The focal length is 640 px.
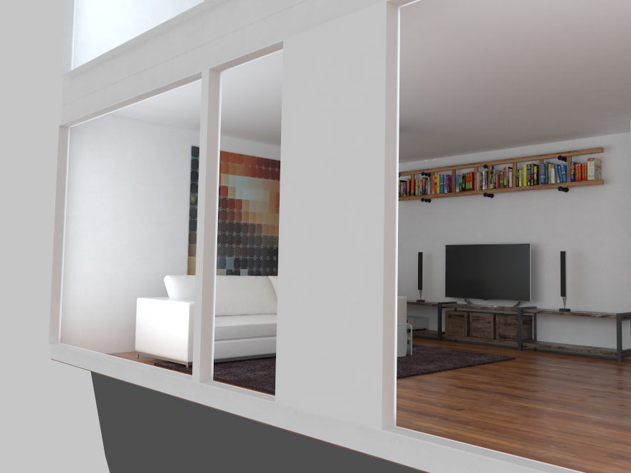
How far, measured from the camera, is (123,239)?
680 centimetres

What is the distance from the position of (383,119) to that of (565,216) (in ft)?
17.0

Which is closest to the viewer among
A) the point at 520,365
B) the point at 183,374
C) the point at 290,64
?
the point at 290,64

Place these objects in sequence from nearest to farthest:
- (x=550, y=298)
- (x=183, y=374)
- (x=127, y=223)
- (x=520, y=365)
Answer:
(x=183, y=374)
(x=520, y=365)
(x=127, y=223)
(x=550, y=298)

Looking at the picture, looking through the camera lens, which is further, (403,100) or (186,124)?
(186,124)

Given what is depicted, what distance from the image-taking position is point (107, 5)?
673 cm

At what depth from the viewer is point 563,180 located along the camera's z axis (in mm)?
7429

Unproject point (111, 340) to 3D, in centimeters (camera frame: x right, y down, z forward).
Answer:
(-213, 109, 669)

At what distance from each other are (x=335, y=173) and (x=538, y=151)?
5.28m

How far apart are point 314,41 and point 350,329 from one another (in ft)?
5.22

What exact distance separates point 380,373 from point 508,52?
271 cm

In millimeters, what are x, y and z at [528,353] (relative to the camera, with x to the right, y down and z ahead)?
(2424, 1332, 7240)

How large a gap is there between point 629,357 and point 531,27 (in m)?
4.43

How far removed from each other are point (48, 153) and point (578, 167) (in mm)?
6343

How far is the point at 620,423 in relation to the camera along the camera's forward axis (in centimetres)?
396

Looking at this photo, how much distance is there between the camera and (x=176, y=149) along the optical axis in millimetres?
7266

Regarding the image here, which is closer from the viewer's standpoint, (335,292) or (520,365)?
(335,292)

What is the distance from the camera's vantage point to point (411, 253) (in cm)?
921

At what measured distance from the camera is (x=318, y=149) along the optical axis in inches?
136

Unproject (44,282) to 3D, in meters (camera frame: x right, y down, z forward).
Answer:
(-3.26, 0.56, 7.69)

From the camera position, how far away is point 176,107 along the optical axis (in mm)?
6338

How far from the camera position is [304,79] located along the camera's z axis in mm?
3556
